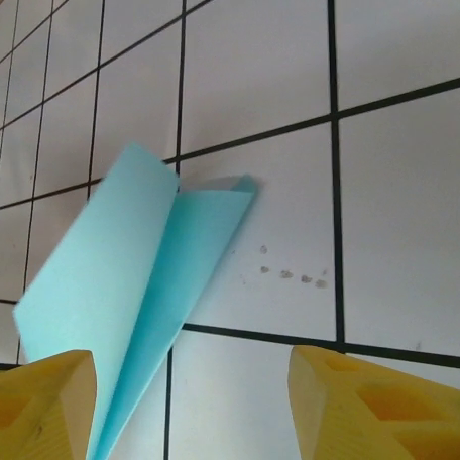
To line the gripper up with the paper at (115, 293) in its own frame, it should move 1.4 inches left and 1.8 inches down.
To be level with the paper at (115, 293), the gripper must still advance 3.6 inches.
